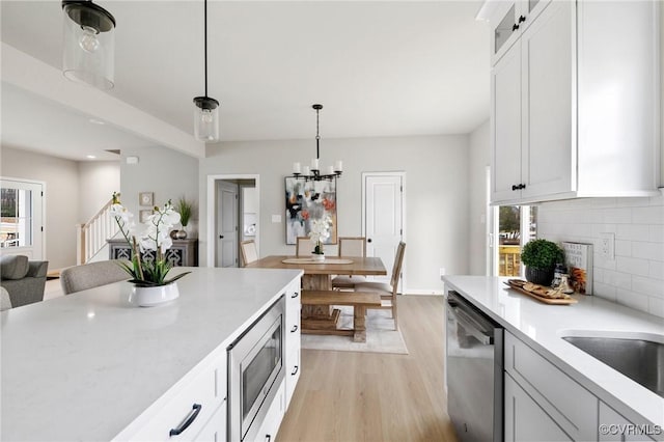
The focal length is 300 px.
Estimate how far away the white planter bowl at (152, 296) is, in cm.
122.0
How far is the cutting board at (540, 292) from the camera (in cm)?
137.8
